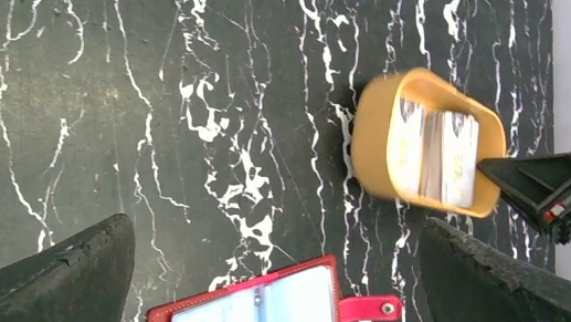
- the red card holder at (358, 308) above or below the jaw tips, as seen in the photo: Below.
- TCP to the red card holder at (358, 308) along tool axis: 0.085 meters.
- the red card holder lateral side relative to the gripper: Right.
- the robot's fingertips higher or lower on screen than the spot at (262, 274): Higher.
